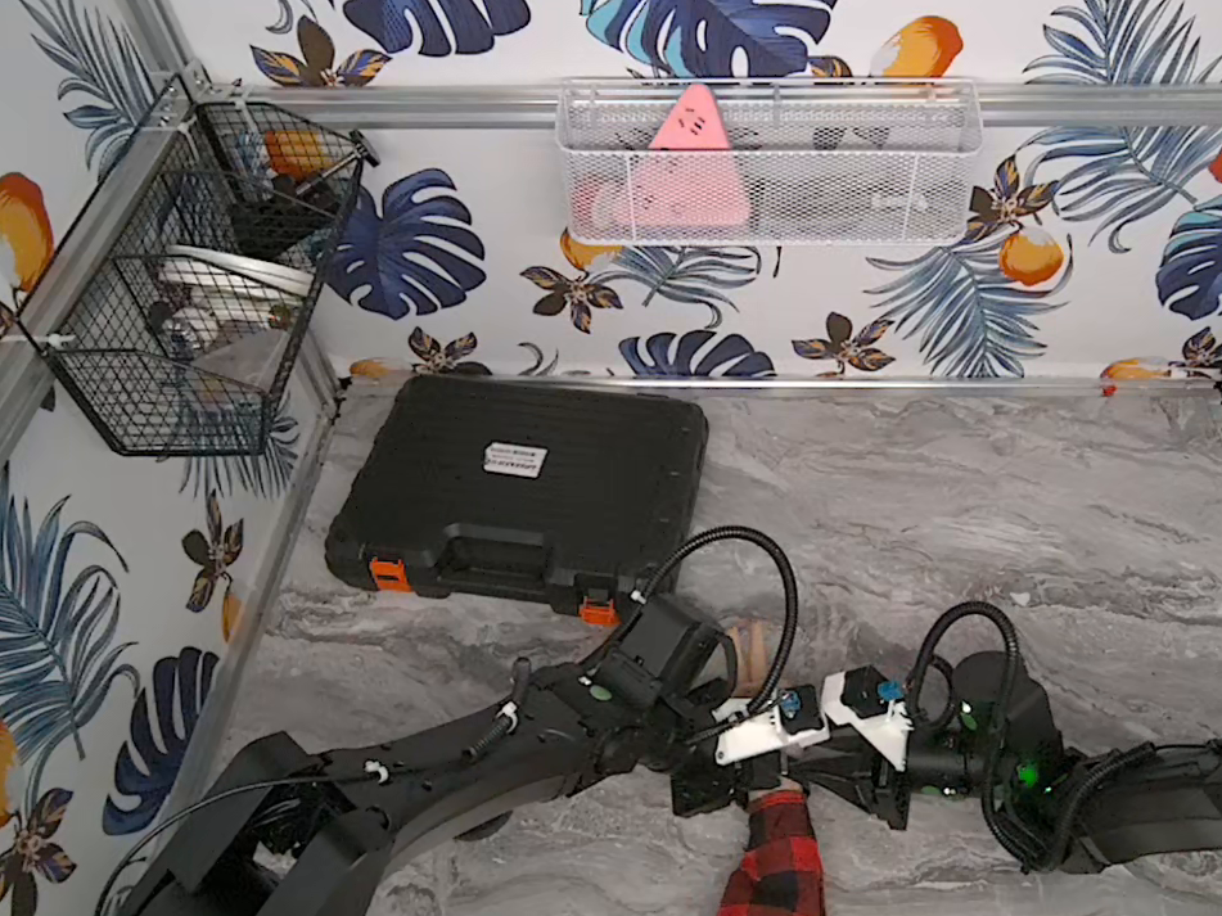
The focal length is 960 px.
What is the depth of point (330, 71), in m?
0.944
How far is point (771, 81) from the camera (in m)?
0.946
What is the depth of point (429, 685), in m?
0.977
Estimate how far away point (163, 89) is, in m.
0.902
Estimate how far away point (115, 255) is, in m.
0.789
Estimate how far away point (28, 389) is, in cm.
70.5
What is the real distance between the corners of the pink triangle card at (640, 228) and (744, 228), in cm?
10.0
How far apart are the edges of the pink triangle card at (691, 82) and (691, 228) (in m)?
0.135
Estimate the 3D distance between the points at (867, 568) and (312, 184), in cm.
69.7
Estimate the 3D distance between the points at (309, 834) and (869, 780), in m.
0.454
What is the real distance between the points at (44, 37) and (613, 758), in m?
0.735
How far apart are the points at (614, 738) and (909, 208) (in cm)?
57.0
